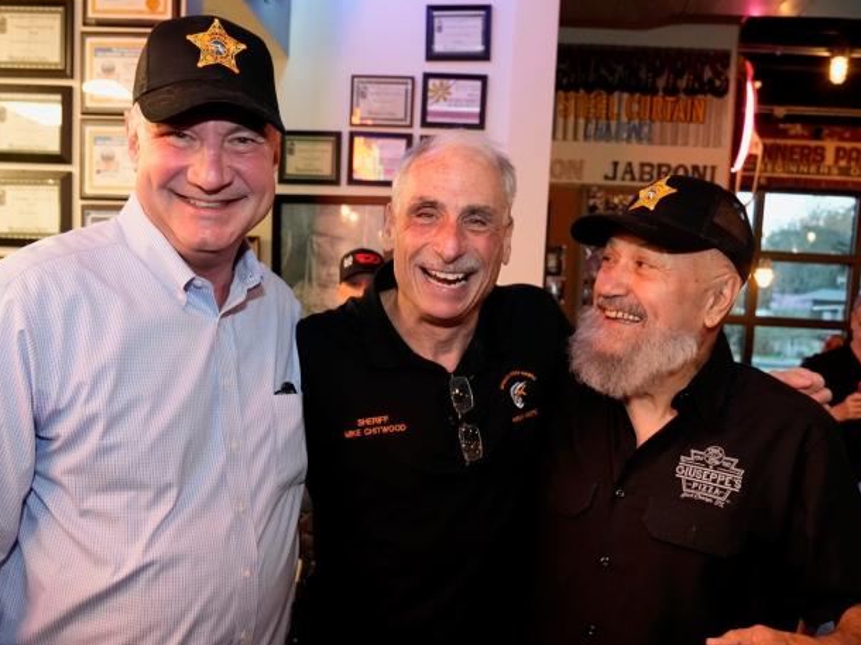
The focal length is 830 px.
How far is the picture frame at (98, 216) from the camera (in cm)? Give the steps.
Opposite edges: (80, 207), (123, 206)
True span: about 16.9 cm
Span in the image = sqrt((123 - 80)^2 + (207 - 206)^2) = 43 px
Depth = focal length * true span / span in the image = 830 * 16.9 / 43 = 326.2 cm
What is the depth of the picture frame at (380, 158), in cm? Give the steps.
Opposite edges: (348, 145), (412, 145)
True span: about 35.7 cm
Span in the image = 412 - 348 = 64 px
Depth = focal length * true span / span in the image = 830 * 35.7 / 64 = 463.0 cm
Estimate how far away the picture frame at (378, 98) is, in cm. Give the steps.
Opposite edges: (349, 100), (414, 100)
True span: about 35.7 cm
Span in the image = 414 - 349 = 65 px
Depth = focal length * true span / span in the image = 830 * 35.7 / 65 = 455.9 cm
